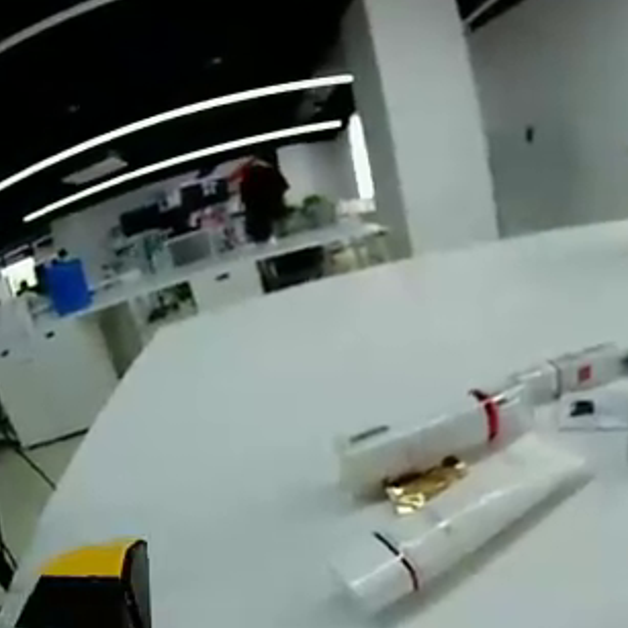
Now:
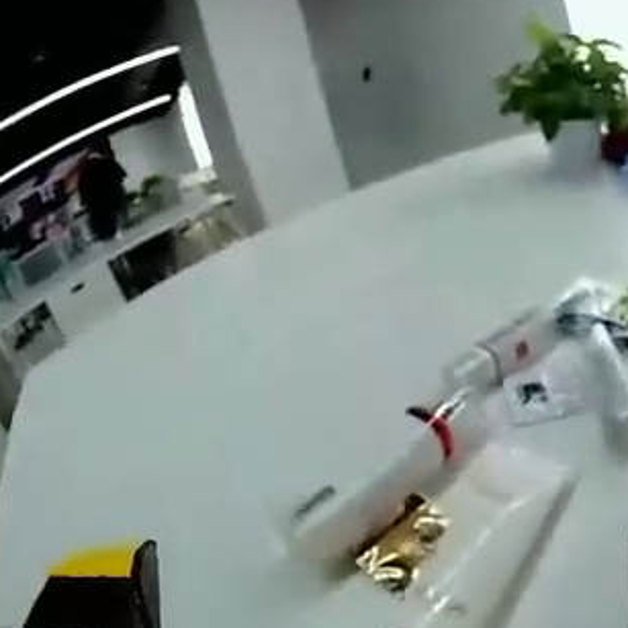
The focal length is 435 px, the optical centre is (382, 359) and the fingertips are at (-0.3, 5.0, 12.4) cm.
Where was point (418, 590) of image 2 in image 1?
[425, 513]
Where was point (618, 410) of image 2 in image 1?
out of view
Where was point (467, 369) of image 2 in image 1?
[531, 376]
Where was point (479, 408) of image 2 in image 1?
[532, 409]
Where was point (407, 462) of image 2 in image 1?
[454, 425]
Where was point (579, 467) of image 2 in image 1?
[599, 464]
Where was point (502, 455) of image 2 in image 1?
[536, 442]
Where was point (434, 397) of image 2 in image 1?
[495, 388]
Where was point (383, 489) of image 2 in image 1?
[427, 440]
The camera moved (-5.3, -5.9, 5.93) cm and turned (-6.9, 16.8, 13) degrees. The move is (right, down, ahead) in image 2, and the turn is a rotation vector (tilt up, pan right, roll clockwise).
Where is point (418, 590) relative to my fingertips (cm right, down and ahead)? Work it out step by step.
In image 1: (425, 513)
Lens distortion: too large to triangulate
Estimated depth ≈ 20.4 cm
Right of the camera ≈ 1.9 cm
Down from the camera ≈ 12.1 cm
Offset = (right, down, depth) - fingertips = (1.9, 12.1, 20.4) - (-0.3, 5.0, 12.4) = (2.2, 7.1, 8.0) cm
Between the fingers? no
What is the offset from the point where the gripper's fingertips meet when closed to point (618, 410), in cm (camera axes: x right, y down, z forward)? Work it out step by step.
In image 1: out of view, so can't triangulate
Estimated depth ≈ 26.4 cm
Right of the camera ≈ 16.1 cm
Down from the camera ≈ 3.5 cm
Offset = (right, down, depth) - fingertips = (16.1, 3.5, 26.4) - (-0.3, 5.0, 12.4) = (16.4, -1.5, 14.0) cm
Between the fingers? no
